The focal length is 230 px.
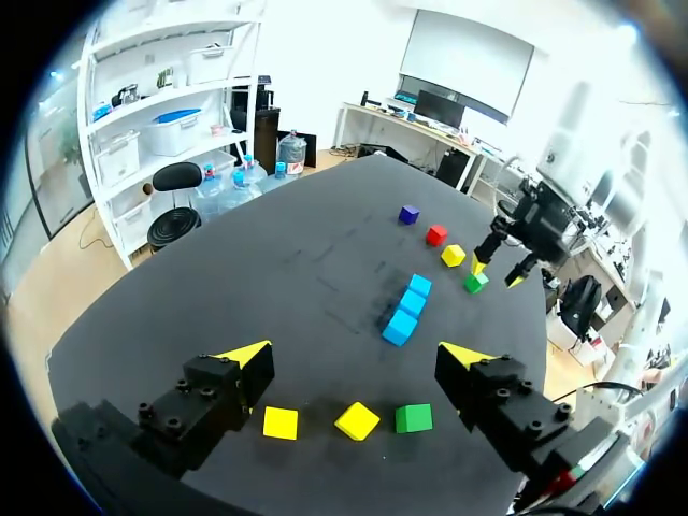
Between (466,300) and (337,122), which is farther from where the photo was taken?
(337,122)

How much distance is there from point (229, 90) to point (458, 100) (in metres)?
2.717

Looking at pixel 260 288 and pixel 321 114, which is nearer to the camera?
pixel 260 288

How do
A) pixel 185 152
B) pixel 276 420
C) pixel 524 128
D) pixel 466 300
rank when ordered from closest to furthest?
pixel 276 420 < pixel 466 300 < pixel 185 152 < pixel 524 128

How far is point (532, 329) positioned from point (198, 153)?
172.0 cm

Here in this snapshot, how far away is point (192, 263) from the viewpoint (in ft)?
0.947

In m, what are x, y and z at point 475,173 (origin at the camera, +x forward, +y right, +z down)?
(2.310, 1.472, -1.079)

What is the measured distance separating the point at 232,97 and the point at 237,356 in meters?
2.098

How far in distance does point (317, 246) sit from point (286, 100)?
7.180 feet

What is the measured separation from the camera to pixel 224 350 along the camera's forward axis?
0.719 ft

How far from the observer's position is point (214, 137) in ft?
3.799

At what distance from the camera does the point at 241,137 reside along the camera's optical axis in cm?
126.1

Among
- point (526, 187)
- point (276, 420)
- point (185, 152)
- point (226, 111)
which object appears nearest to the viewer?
point (276, 420)

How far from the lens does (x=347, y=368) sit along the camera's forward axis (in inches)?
9.60

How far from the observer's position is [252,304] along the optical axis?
273mm

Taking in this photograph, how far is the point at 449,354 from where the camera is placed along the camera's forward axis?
0.087 metres

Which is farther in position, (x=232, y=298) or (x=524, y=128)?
(x=524, y=128)

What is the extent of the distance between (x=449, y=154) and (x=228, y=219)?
246.5cm

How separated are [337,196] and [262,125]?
155.2cm

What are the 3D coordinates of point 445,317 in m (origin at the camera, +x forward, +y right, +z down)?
(0.323, 0.141, 0.085)

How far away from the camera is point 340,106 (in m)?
2.329

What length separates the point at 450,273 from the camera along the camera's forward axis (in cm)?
39.9

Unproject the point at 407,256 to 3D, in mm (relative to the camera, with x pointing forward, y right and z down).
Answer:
(406, 98, -11)
